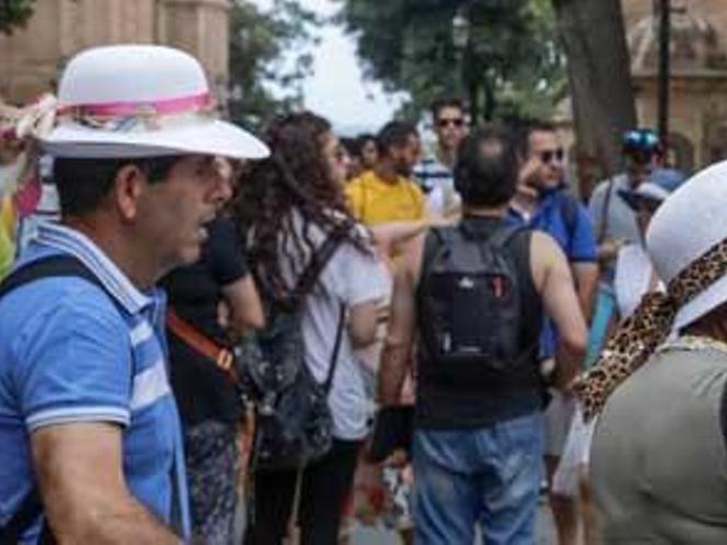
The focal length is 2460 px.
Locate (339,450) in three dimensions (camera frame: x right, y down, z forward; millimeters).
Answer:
(-87, 654, 9007)

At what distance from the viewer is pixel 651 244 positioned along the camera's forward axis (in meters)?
4.06

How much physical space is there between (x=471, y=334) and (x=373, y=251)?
91 cm

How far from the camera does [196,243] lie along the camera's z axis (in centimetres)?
391

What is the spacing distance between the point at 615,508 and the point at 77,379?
0.96m

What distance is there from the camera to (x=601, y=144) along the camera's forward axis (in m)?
21.1

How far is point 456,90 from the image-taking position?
199 ft

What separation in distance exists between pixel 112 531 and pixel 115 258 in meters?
0.48

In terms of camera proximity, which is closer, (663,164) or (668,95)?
(663,164)

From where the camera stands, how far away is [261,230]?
8669mm

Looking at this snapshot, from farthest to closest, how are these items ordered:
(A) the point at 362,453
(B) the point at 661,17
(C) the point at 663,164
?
(B) the point at 661,17, (C) the point at 663,164, (A) the point at 362,453

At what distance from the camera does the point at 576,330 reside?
855 cm

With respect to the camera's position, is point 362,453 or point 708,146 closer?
point 362,453

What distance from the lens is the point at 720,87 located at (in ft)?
96.9

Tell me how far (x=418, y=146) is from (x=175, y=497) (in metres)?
10.3

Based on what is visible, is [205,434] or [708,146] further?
[708,146]

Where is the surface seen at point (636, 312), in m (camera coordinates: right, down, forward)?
(0.48, 0.07, 4.30)

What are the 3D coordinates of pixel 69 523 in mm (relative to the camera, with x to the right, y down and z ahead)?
(-425, 364, 3561)

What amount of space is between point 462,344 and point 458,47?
53.3 m

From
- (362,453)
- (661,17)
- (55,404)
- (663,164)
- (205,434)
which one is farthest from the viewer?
(661,17)

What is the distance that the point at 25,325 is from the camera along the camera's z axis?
12.0 ft

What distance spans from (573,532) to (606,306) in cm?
107

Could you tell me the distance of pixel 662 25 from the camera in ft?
83.3
